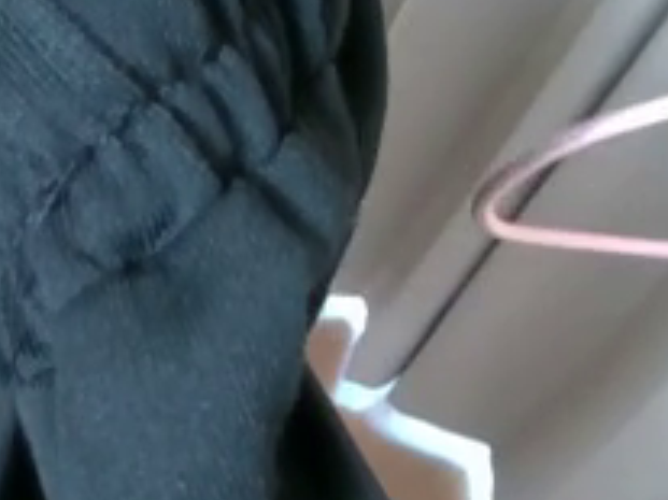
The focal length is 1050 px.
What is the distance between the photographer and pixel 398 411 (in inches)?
53.68

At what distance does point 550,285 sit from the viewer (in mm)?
1100

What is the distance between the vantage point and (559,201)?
3.438 feet

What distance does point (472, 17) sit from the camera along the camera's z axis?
1.032 metres

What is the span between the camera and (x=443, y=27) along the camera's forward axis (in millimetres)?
1064

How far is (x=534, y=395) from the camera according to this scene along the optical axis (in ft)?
3.935

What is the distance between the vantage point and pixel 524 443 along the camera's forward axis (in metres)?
1.238
